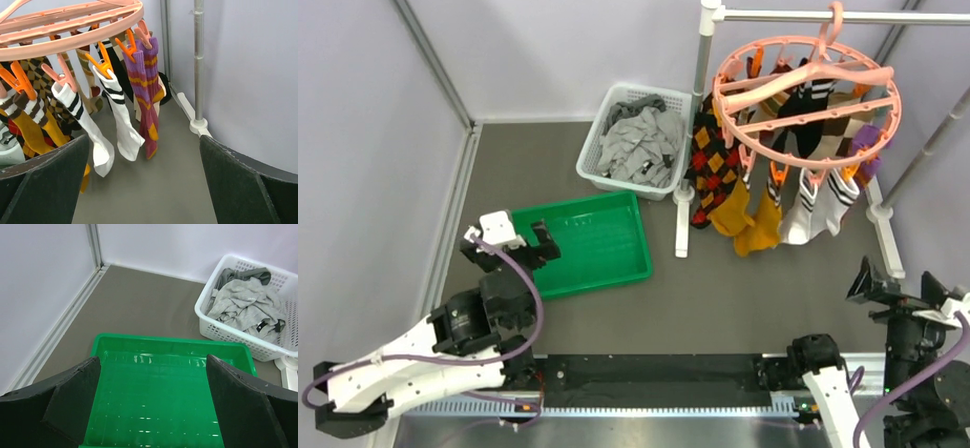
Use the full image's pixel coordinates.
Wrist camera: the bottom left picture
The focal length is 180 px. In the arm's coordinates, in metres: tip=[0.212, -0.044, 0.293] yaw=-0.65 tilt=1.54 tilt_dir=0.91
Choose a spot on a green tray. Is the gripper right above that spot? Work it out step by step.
Green tray: pixel (159, 387)
Going straight down, the gripper lands at: (141, 430)
Gap right in the image ~ 0.037 m
Gap up in the image ~ 0.093 m
Image right, in the arm's axes = (cos(yaw), sin(yaw)) = (cos(-0.65), sin(-0.65)) = (0.796, -0.605)
Image up, in the arm's axes = (-sin(yaw), cos(yaw)) = (0.605, 0.796)
Move = gap right * image right + gap up * image up = 0.037 * (0.796, -0.605) + 0.093 * (0.605, 0.796) = (0.086, 0.052) m
Target = tip + move = (0.212, -0.044) + (0.086, 0.052) = (0.298, 0.008) m
Length of the move = sqrt(0.086**2 + 0.052**2) = 0.100 m
Lined up (within 0.02 m)? 0.100 >= 0.02, so no
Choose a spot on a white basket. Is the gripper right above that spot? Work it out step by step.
White basket: pixel (218, 328)
Going straight down, the gripper lands at: (141, 430)
Gap right in the image ~ 0.177 m
Gap up in the image ~ 0.212 m
Image right, in the arm's axes = (cos(yaw), sin(yaw)) = (cos(-0.65), sin(-0.65)) = (0.796, -0.605)
Image up, in the arm's axes = (-sin(yaw), cos(yaw)) = (0.605, 0.796)
Move = gap right * image right + gap up * image up = 0.177 * (0.796, -0.605) + 0.212 * (0.605, 0.796) = (0.269, 0.062) m
Target = tip + move = (0.212, -0.044) + (0.269, 0.062) = (0.481, 0.018) m
Length of the move = sqrt(0.269**2 + 0.062**2) = 0.276 m
Lined up (within 0.02 m)? 0.276 >= 0.02, so no
